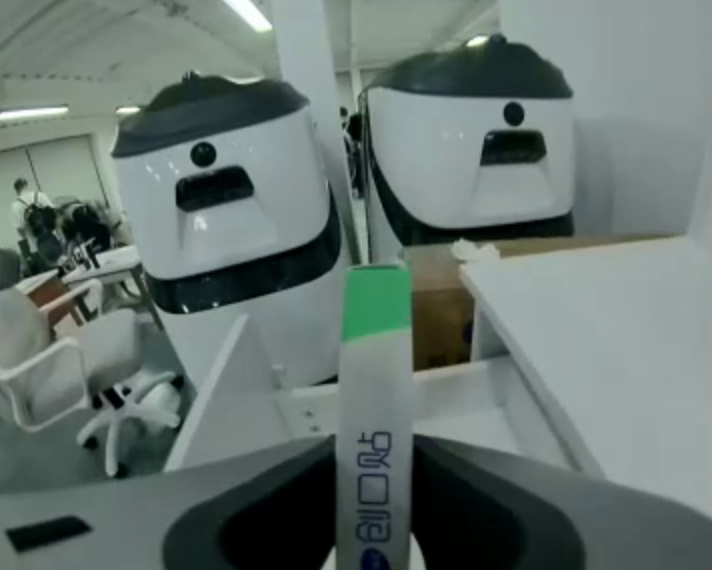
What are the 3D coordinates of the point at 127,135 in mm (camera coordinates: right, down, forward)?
(-511, -330, 547)

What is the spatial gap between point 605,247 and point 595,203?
67.3cm

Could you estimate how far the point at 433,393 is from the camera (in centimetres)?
34.0

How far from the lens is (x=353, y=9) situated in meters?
2.98

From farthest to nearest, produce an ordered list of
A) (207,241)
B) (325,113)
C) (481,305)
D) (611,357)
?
(325,113) → (207,241) → (481,305) → (611,357)

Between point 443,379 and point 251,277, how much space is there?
0.54 m

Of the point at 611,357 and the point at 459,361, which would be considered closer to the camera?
the point at 611,357

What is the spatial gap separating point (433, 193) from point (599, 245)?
35.8 centimetres

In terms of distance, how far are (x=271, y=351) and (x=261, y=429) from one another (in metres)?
0.53

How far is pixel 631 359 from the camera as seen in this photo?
0.516 feet

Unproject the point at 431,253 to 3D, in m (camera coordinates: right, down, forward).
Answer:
(0.134, -0.058, 0.527)

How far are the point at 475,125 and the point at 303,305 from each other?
590mm

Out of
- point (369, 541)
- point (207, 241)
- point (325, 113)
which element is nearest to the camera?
point (369, 541)

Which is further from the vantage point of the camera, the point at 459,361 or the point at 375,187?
the point at 375,187

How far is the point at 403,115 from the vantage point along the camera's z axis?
24.47 inches

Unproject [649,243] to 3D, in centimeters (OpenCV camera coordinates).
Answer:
(37.4, -5.5, 28.8)

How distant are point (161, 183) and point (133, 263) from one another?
150.0 centimetres

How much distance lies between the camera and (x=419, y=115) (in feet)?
1.95

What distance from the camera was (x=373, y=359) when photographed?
9.9 centimetres

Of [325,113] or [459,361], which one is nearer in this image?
[459,361]

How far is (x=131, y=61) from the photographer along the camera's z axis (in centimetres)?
302.2

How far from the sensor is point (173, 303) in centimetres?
70.0

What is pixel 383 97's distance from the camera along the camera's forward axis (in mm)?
665
